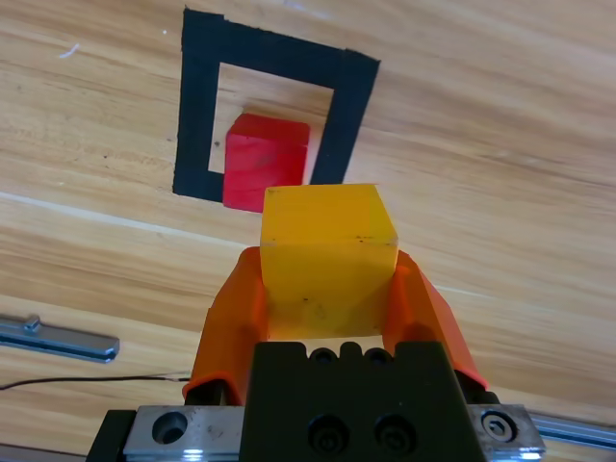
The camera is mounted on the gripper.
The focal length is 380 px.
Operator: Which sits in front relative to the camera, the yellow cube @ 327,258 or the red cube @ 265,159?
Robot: yellow cube
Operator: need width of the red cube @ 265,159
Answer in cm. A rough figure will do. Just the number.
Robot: 4
